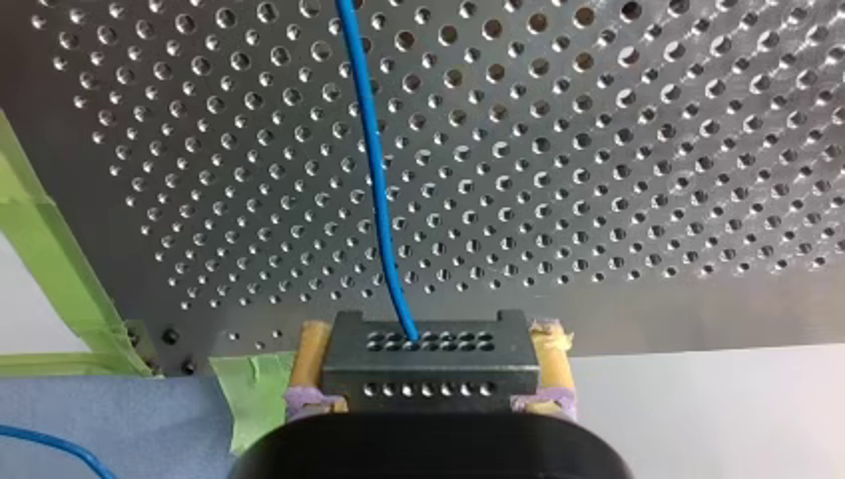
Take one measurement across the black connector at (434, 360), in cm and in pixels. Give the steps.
True size ≈ 3.8 cm
Opposite edges: (323, 360), (535, 360)
Size in pixels = 535 − 323 = 212 px
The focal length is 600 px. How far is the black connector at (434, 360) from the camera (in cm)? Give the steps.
Depth = focal length × true size ÷ size in pixels = 600 × 3.8 ÷ 212 = 10.8 cm
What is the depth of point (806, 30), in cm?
26.2
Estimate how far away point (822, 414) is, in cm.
41.1
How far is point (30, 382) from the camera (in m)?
0.449
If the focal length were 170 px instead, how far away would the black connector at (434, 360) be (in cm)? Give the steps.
Depth = focal length × true size ÷ size in pixels = 170 × 3.8 ÷ 212 = 3.0 cm
